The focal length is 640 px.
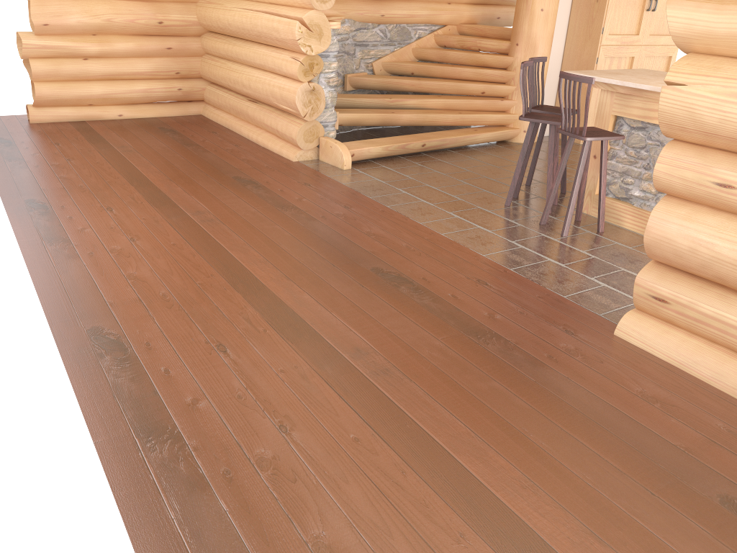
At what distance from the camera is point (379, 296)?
13.9 ft

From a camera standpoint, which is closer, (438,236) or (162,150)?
(438,236)

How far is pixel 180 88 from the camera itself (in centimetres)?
932

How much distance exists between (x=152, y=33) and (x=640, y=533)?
28.8 ft

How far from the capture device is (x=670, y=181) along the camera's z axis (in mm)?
3529

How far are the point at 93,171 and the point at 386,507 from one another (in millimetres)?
5399

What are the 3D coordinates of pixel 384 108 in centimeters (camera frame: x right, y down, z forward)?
(21, -221, 841)

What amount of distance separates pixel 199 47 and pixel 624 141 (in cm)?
630

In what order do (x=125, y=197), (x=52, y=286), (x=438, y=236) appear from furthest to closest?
(x=125, y=197), (x=438, y=236), (x=52, y=286)

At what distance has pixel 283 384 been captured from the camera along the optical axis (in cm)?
326

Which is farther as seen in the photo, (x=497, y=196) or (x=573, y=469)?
(x=497, y=196)

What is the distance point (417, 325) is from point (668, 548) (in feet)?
6.09

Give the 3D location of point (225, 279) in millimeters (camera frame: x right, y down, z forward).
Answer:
(-979, 17, 4372)

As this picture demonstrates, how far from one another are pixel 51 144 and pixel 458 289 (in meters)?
5.62

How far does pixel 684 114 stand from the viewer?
3.36 metres

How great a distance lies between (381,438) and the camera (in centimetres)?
291

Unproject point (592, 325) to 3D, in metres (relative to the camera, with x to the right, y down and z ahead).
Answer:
(1.41, 0.31, 4.02)

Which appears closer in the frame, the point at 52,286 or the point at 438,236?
the point at 52,286

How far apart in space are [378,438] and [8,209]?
4.20 metres

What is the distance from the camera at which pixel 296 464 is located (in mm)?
2716

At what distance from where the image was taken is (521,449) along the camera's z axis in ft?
9.45

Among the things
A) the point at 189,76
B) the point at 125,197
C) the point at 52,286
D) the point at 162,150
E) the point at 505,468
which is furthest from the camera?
the point at 189,76

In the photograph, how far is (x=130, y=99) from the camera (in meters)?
9.03
